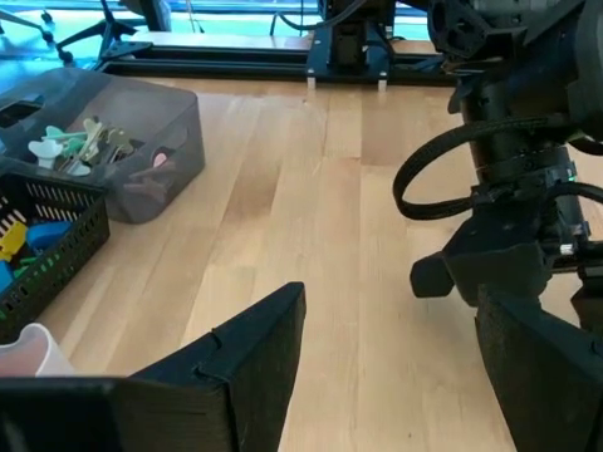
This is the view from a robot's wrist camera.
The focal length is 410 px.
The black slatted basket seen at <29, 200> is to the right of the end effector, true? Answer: Nope.
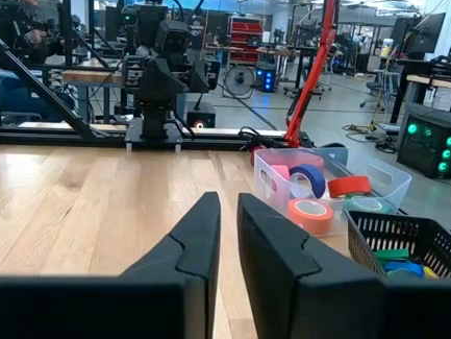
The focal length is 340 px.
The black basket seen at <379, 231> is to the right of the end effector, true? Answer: Yep.
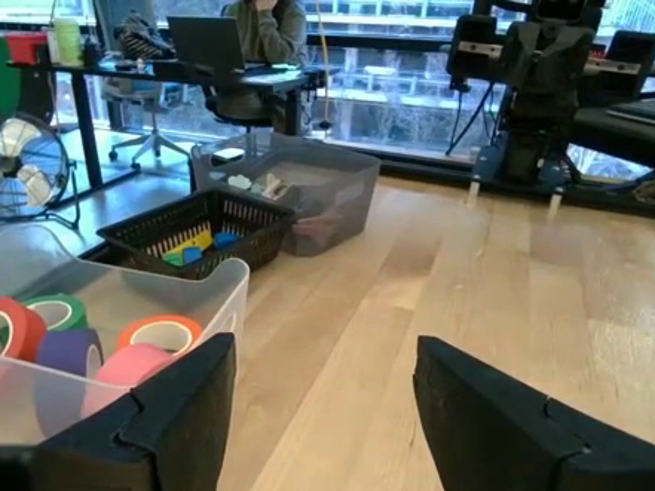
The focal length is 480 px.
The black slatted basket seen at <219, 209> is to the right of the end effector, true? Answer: Nope.
